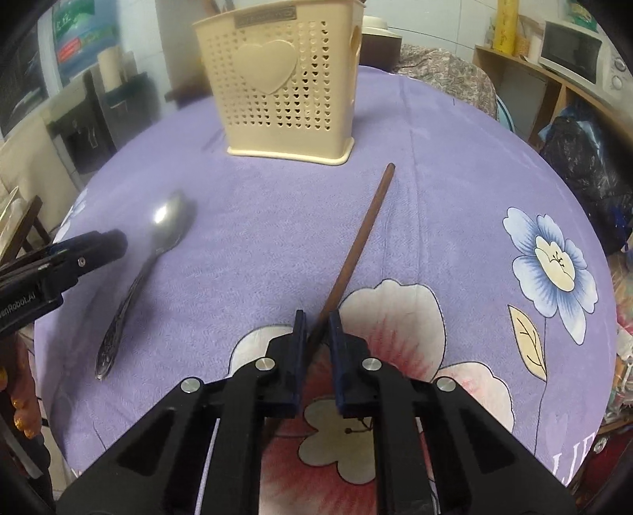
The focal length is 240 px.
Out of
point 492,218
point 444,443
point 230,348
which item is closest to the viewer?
point 444,443

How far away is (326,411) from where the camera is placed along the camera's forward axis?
101mm

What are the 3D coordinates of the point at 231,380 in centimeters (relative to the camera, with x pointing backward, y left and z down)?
(-6.9, 2.8, 4.1)

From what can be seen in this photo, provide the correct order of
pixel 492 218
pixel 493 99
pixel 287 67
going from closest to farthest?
pixel 287 67
pixel 492 218
pixel 493 99

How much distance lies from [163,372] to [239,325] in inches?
2.27

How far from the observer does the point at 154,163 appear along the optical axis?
9.68 inches

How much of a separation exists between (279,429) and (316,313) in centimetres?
6.7

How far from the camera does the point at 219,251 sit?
0.523 ft

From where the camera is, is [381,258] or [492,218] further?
[492,218]

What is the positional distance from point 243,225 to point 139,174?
7.89 inches

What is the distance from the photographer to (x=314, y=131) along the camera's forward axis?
0.636ft

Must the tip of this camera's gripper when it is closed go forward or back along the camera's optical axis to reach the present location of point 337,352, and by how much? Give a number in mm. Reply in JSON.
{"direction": "back", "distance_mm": 40}

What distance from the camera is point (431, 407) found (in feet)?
0.202

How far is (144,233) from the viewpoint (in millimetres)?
173

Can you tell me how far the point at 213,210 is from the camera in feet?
0.605

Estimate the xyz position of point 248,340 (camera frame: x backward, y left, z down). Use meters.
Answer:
(-0.123, 0.037, 0.046)

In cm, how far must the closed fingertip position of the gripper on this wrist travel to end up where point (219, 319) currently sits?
5.8

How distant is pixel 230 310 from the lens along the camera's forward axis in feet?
0.438

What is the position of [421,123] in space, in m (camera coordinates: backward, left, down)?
(-0.279, -0.146, -0.184)

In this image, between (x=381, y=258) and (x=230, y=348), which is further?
(x=381, y=258)

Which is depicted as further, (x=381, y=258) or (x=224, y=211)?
(x=224, y=211)

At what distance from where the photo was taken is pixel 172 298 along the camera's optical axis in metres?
0.138

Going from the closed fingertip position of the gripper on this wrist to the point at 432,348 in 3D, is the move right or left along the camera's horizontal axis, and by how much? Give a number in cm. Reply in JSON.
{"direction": "right", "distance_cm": 6.3}

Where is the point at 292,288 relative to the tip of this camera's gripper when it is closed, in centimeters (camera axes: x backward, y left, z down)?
(-1.3, 1.5, -1.7)

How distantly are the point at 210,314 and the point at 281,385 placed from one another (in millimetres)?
79

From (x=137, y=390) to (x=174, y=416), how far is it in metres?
0.088

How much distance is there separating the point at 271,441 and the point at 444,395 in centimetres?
8.3
